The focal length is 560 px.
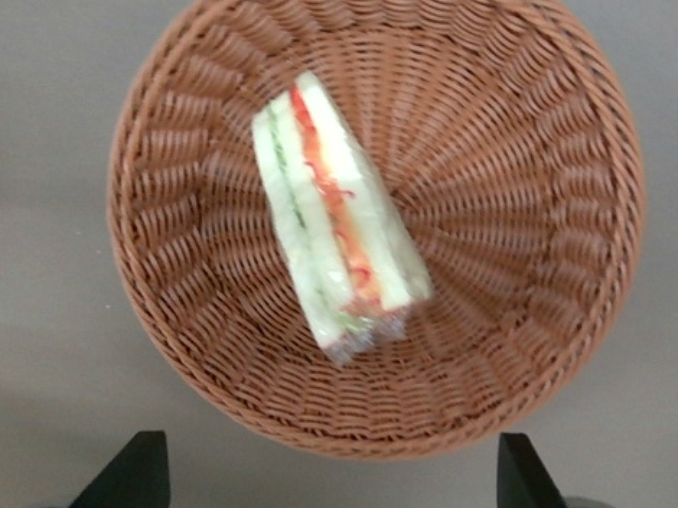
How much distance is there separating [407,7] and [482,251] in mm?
148

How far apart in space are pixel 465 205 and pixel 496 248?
35mm

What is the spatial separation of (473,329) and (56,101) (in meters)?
0.297

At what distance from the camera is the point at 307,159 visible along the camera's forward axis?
282 mm

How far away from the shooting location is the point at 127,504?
12.7 cm

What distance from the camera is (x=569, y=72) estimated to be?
0.278 meters

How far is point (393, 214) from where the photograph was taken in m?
0.285

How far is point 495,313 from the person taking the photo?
1.163 ft

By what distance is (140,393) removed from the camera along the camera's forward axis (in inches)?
16.00

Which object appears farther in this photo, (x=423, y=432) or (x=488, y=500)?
(x=488, y=500)

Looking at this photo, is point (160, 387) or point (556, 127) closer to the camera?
point (556, 127)

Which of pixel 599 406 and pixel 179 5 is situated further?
pixel 599 406

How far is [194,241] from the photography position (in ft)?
1.177

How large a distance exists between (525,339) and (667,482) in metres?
0.180

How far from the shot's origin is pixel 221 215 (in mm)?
356

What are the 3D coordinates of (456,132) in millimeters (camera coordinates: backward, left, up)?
(-327, -69, 72)

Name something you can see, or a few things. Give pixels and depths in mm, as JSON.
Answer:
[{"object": "sandwich", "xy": [336, 228], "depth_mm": 258}, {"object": "reddish-brown basket", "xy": [548, 82], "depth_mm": 294}]

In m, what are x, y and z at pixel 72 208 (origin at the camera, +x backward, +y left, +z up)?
(-0.373, 0.171, 0.029)
